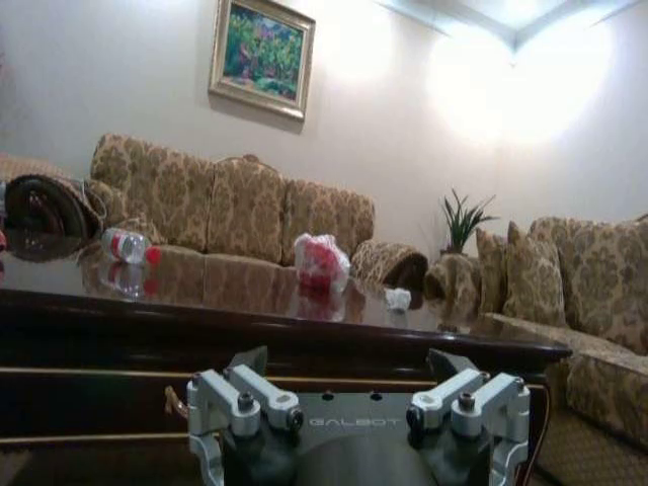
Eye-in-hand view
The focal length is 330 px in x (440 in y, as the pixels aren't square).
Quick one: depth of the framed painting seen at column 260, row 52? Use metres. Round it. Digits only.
2.7
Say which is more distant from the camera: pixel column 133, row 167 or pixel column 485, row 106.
pixel column 485, row 106
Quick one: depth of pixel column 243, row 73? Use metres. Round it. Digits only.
2.7
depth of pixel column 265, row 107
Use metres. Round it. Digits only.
2.7
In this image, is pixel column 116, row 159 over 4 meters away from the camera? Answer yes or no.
no
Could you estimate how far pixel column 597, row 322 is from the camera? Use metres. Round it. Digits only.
1.8
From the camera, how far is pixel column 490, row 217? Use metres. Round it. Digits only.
3.4
